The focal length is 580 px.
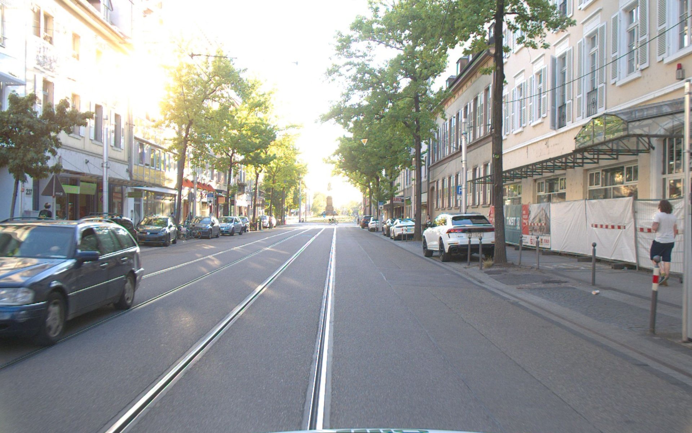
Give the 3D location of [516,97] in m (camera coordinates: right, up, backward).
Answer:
(8.56, 5.72, -30.26)

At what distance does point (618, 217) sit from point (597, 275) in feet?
14.6

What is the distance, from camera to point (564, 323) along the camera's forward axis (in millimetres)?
8999

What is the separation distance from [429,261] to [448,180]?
28.3 m

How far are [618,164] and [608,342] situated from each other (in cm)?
1350

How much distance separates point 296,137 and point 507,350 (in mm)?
68302

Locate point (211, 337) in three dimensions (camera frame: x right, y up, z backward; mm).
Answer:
(-1789, -1502, -7394)

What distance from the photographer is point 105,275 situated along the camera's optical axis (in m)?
8.30

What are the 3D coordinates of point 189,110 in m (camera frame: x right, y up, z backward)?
(-9.78, 5.88, -35.01)

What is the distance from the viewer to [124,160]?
37677 millimetres

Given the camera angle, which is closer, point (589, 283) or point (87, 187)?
point (589, 283)

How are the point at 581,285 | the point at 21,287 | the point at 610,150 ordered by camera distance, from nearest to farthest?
the point at 21,287, the point at 581,285, the point at 610,150

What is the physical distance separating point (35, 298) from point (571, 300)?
9064 millimetres

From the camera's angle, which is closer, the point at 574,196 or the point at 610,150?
the point at 610,150

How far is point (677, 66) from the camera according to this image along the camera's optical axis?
1597cm

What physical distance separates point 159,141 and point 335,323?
40016 millimetres

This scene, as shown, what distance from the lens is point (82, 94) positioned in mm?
31259

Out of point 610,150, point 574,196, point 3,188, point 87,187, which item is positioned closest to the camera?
point 610,150

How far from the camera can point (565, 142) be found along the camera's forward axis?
23704mm

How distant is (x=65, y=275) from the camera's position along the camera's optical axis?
23.9 ft

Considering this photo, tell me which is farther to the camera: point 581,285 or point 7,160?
point 7,160

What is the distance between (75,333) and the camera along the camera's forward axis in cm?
731

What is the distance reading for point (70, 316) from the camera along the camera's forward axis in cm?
721
